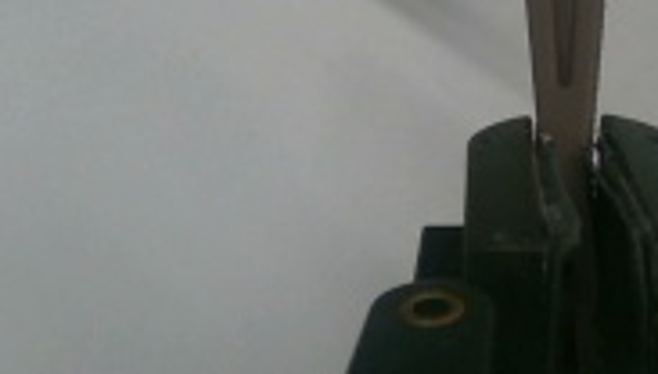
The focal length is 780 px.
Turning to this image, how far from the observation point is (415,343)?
0.067 metres

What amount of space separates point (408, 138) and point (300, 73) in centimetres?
3.3

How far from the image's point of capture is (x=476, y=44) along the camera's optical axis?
0.189 metres

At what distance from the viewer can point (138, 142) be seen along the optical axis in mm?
204

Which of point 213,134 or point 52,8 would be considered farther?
point 52,8

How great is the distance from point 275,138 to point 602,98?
7.9cm

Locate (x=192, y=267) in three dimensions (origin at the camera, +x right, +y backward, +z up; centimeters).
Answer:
(-3.0, -19.2, -1.8)

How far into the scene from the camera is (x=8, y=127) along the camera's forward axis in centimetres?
21.4

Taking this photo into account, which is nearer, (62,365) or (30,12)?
(62,365)

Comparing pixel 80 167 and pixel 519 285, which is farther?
pixel 80 167

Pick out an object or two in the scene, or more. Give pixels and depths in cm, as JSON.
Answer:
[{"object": "thin slotted metal strip", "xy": [562, 12], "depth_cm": 9.1}]

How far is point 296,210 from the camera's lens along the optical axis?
18.9 cm

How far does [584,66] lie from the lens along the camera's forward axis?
9.1cm

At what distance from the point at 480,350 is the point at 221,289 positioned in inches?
5.08

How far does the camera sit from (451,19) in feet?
0.631

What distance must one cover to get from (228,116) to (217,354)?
5.6cm

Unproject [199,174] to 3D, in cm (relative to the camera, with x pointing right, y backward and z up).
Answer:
(-2.9, -19.8, 0.3)

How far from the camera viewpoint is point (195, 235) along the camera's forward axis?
194mm
